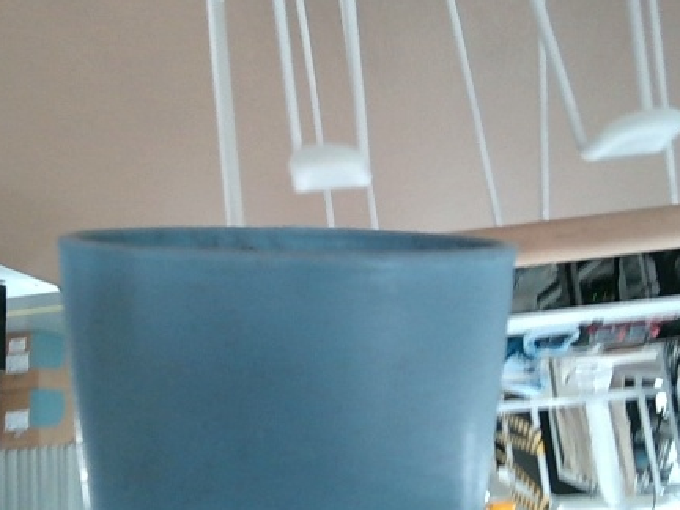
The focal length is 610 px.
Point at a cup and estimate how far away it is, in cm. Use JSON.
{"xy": [288, 386], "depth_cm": 8.2}
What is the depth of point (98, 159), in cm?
48.9
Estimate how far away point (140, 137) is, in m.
0.460
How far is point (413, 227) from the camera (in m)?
0.755
